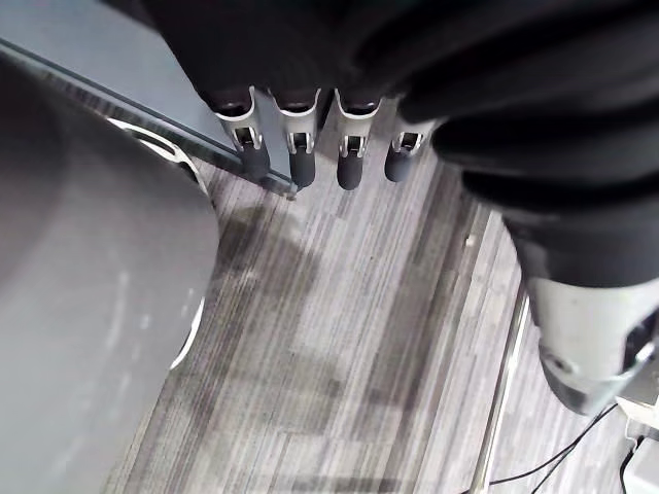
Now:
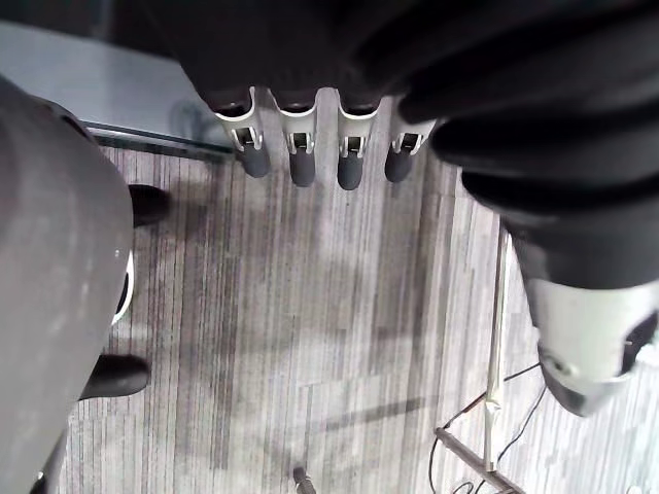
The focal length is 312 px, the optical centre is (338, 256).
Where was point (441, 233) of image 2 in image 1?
[452, 309]
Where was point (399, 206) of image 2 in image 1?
[418, 272]
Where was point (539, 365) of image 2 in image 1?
[524, 478]
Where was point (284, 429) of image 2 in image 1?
[250, 474]
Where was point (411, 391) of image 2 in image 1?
[389, 470]
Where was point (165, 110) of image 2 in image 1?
hidden
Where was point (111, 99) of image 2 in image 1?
[207, 115]
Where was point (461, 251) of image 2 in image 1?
[468, 333]
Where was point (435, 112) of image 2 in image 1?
on the gripper
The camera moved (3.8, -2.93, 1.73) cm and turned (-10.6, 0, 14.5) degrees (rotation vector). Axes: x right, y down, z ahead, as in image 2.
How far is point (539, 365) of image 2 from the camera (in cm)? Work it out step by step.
Same point in image 1: (524, 478)
Lens distortion: small
Without the rotation = (524, 478) rotated by (10.6, 0, -14.5) degrees = (546, 354)
Parallax in y = 354 − 365 = -11 px
Pixels from centre = 354 − 256 = 98 px
Depth = (focal length × move down − pixels from centre × move ahead) / parallax = (312 × (-2.93) − 98 × 1.73) / (-11) = (-914.16 − 169.54) / (-11) = -1083.7 / (-11) = 98.5 cm
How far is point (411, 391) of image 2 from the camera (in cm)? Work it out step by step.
Same point in image 1: (389, 470)
Lens distortion: small
Without the rotation = (389, 470) rotated by (10.6, 0, -14.5) degrees = (424, 377)
Parallax in y = 377 − 391 = -14 px
Pixels from centre = 377 − 256 = 121 px
Depth = (focal length × move down − pixels from centre × move ahead) / parallax = (312 × (-2.93) − 121 × 1.73) / (-14) = (-914.16 − 209.33) / (-14) = -1123.49 / (-14) = 80.2 cm
